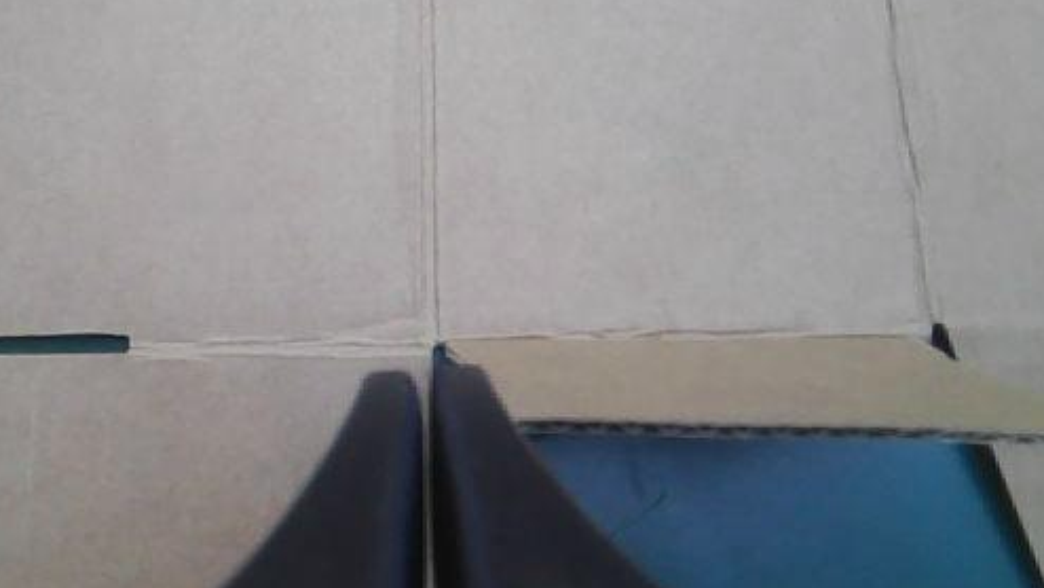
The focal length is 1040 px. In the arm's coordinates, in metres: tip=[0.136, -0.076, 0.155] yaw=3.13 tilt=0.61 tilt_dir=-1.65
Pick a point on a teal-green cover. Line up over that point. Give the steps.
Teal-green cover: pixel (804, 563)
Spot straight below the gripper: (400, 443)
Gap right in the picture ≈ 0.078 m
Gap up in the picture ≈ -0.024 m
Picture right, in the arm's axes = (cos(yaw), sin(yaw)) = (cos(3.13), sin(3.13)) = (-1.000, 0.012)
Picture up, in the arm's axes = (-sin(yaw), cos(yaw)) = (-0.012, -1.000)
Move = gap right × picture right + gap up × picture up = 0.078 × (-1.000, 0.012) + (-0.024) × (-0.012, -1.000) = (-0.078, 0.025) m
New position = tip + move = (0.136, -0.076) + (-0.078, 0.025) = (0.058, -0.051) m
Length of the move = √((-0.078)² + 0.025²) = 0.082 m
Lined up before the move (within 0.02 m)? 0.082 ≥ 0.02, so no
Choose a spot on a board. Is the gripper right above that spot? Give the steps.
Board: pixel (168, 32)
Spot straight below the gripper: (400, 443)
Gap right in the picture ≈ -0.051 m
Gap up in the picture ≈ 0.093 m
Picture right, in the arm's axes = (cos(yaw), sin(yaw)) = (cos(3.13), sin(3.13)) = (-1.000, 0.012)
Picture up, in the arm's axes = (-sin(yaw), cos(yaw)) = (-0.012, -1.000)
Move = gap right × picture right + gap up × picture up = -0.051 × (-1.000, 0.012) + 0.093 × (-0.012, -1.000) = (0.050, -0.094) m
New position = tip + move = (0.136, -0.076) + (0.050, -0.094) = (0.186, -0.170) m
Length of the move = √(0.050² + (-0.094)²) = 0.106 m
Lined up (within 0.02 m)? 0.106 ≥ 0.02, so no
